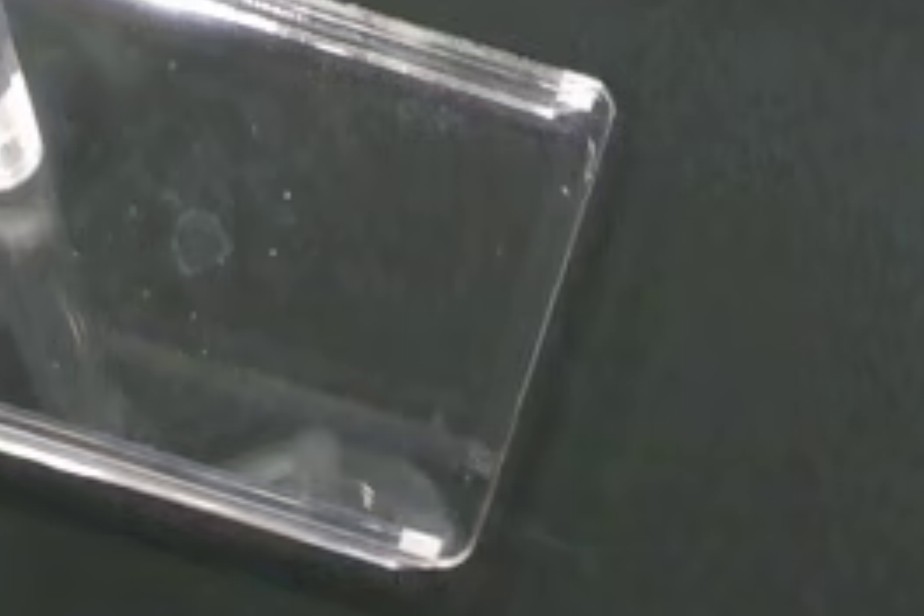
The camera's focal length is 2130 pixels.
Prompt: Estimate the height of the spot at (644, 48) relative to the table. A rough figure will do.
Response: 0 cm

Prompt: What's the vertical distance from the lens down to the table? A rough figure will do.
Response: 34 cm

